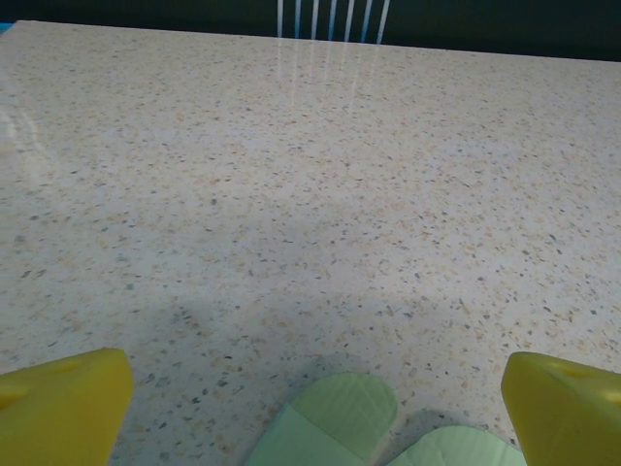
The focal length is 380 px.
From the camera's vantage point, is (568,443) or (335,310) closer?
(568,443)

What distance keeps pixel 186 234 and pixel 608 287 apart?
241 mm

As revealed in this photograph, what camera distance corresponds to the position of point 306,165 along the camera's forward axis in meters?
0.261

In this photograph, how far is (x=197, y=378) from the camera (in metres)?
0.162

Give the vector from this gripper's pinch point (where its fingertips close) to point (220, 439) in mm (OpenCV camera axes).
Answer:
(-36, 47, 54)

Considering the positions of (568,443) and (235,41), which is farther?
(235,41)

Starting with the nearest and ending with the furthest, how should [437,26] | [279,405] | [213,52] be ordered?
[279,405]
[213,52]
[437,26]

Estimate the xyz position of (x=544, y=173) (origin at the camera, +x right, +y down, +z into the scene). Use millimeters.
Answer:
(174, -44, 278)

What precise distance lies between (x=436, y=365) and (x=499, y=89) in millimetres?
298

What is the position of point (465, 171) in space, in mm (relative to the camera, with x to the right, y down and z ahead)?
(111, -44, 271)

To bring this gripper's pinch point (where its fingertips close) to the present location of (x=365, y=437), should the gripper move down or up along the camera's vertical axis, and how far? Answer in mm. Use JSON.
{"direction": "down", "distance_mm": 46}

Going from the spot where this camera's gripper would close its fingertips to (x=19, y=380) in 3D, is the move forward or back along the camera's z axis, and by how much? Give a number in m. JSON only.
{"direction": "back", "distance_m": 0.020}

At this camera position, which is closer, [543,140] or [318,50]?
[543,140]

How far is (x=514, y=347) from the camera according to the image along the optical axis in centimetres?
18.3

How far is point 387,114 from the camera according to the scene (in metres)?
0.313

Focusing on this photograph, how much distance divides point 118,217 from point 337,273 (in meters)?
0.129

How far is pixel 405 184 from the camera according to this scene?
0.256 meters

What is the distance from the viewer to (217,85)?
32.1 cm

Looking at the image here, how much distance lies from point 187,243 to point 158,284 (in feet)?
0.095

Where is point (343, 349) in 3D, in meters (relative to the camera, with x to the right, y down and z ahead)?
(0.015, 0.054, 0.176)

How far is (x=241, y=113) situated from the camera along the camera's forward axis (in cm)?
29.6

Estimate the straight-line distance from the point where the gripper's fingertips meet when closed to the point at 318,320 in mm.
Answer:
92

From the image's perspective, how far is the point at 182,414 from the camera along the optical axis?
15.2 centimetres

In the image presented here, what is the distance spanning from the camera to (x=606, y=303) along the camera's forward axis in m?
0.205

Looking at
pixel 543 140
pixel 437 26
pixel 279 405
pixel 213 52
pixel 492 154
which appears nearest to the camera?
pixel 279 405

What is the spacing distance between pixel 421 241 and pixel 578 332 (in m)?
0.091

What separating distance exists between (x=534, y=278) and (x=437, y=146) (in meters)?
0.123
